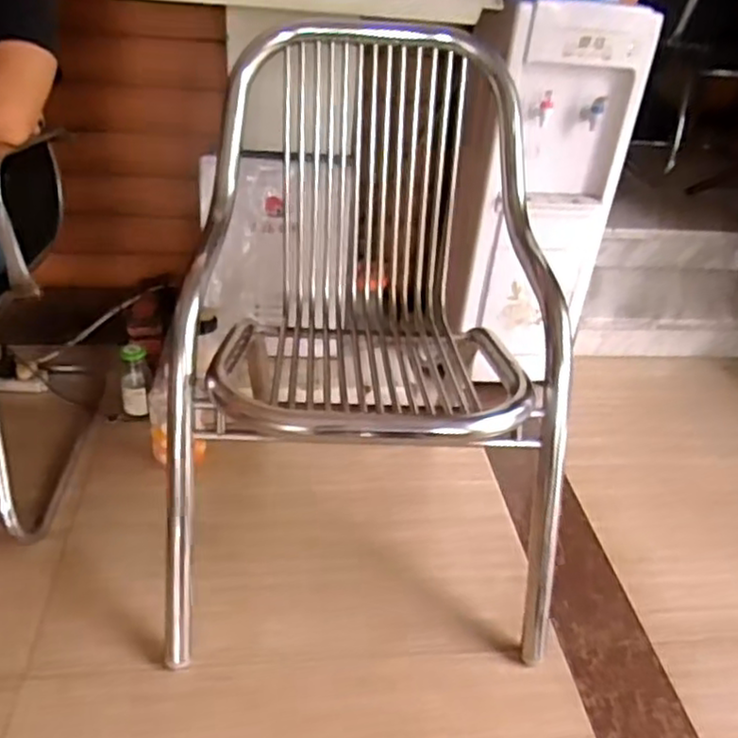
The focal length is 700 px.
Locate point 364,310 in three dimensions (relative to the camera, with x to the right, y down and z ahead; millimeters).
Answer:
(-8, -106, 1255)

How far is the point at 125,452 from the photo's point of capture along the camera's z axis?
4.707ft

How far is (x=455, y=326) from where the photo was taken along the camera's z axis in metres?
1.611

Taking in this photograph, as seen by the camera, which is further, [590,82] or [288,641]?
[590,82]

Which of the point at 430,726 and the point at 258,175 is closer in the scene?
the point at 430,726

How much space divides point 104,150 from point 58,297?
392mm

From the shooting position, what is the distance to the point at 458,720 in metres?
0.981

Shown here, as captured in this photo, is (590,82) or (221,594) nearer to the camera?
(221,594)

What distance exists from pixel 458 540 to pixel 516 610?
22.1 centimetres

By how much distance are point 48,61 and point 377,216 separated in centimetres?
55.3

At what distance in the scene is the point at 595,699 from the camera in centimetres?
104.9

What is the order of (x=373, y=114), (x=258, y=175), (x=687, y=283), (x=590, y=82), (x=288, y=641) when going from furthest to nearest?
(x=687, y=283) → (x=258, y=175) → (x=590, y=82) → (x=373, y=114) → (x=288, y=641)

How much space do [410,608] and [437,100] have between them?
853 mm

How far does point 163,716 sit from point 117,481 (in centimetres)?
52.7

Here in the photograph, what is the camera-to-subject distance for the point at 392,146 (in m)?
1.197

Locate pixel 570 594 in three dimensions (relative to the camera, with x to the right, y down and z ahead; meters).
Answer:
(0.351, 0.392, 1.215)

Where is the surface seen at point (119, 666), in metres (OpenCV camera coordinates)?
(-0.365, 0.435, 1.020)

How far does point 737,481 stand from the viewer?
168.6 centimetres

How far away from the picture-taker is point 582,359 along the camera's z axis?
1.824m

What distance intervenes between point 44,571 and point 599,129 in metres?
1.291

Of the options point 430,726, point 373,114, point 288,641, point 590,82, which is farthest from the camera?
point 590,82

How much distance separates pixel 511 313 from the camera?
1553mm

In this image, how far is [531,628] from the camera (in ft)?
3.577
